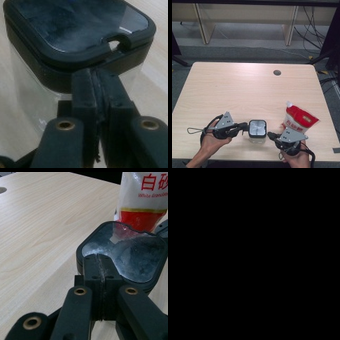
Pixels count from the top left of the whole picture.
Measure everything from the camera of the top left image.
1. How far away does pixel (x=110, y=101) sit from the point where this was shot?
0.077 m
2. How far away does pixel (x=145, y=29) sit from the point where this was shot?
0.130 m
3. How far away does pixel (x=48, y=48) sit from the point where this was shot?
0.108 m
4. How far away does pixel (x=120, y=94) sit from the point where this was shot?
0.081 m
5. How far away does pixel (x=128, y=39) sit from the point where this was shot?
0.122 m
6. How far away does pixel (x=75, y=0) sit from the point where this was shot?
0.137 m
